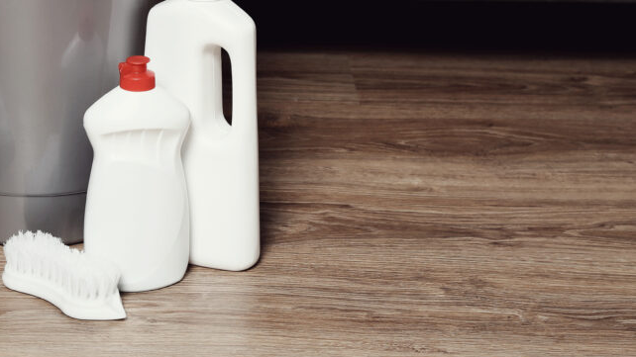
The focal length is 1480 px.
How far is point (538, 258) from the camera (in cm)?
140.1
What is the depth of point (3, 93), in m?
1.34
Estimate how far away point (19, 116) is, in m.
1.35
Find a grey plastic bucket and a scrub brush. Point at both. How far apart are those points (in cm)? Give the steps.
Grey plastic bucket: at (39, 51), depth ≈ 132.4 cm
Scrub brush: at (62, 276), depth ≈ 130.5 cm
Offset across the image ≈ 20.0 cm
Depth offset = 132.4 − 130.5 = 1.9 cm
Total distance = √(offset across the image² + depth offset²) = √(20.0² + 1.9²) = 20.1 cm
